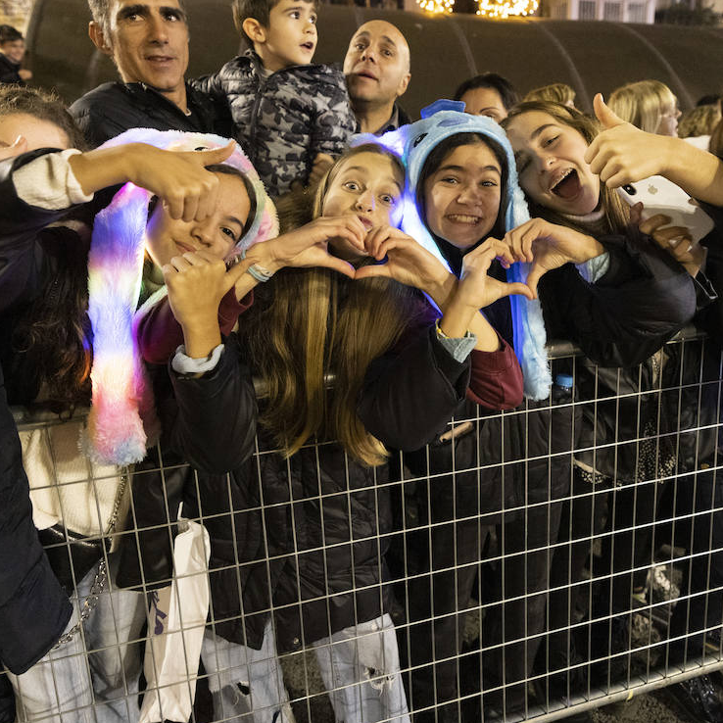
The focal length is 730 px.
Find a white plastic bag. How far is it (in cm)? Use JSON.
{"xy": [175, 631], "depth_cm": 122.5}
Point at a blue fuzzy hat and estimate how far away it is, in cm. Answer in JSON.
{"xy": [514, 215], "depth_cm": 133.1}
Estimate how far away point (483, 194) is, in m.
1.312
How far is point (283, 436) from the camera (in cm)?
121.0
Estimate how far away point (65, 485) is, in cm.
116.3
